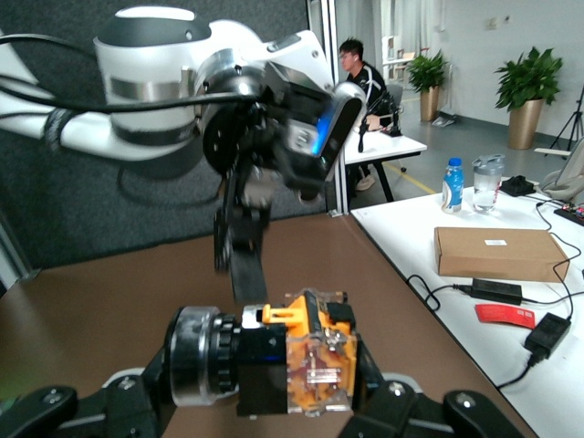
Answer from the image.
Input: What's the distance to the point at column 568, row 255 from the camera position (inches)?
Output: 38.5 inches
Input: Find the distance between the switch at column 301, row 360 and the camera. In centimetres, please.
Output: 12.0 centimetres
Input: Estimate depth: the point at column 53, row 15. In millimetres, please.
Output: 1009 millimetres
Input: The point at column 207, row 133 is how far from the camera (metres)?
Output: 0.306 metres
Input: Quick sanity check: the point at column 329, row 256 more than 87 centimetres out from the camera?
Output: yes
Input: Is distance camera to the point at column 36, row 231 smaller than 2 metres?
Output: yes
